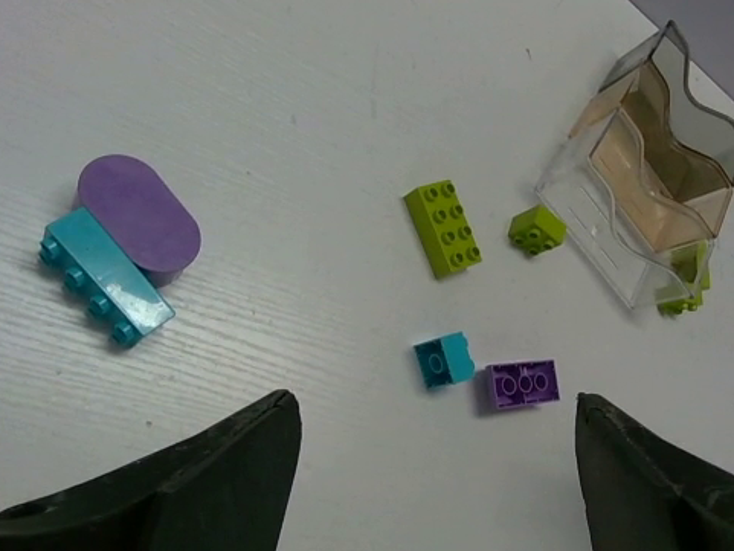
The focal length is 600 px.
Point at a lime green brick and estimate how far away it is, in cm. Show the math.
Pixel: (432, 203)
Opposite edges: (425, 184), (460, 271)
Size in the image = √((460 - 425)² + (271 - 184)²) = 94 px
True size ≈ 6.4 cm
Distance = focal length × true size / size in the image = 600 × 6.4 / 94 = 40.9 cm
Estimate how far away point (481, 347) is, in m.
0.446
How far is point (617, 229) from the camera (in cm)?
56.8
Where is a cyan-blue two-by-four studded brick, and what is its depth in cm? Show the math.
Pixel: (80, 248)
Opposite edges: (54, 223), (150, 331)
Size in the image = √((150 - 54)² + (331 - 223)²) = 144 px
True size ≈ 6.2 cm
Distance = focal length × true size / size in the image = 600 × 6.2 / 144 = 25.8 cm
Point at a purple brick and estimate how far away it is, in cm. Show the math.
Pixel: (524, 382)
Opposite edges: (520, 362), (525, 405)
Size in the image = √((525 - 520)² + (405 - 362)²) = 43 px
True size ≈ 3.1 cm
Distance = focal length × true size / size in the image = 600 × 3.1 / 43 = 43.3 cm
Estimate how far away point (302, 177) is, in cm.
38.1
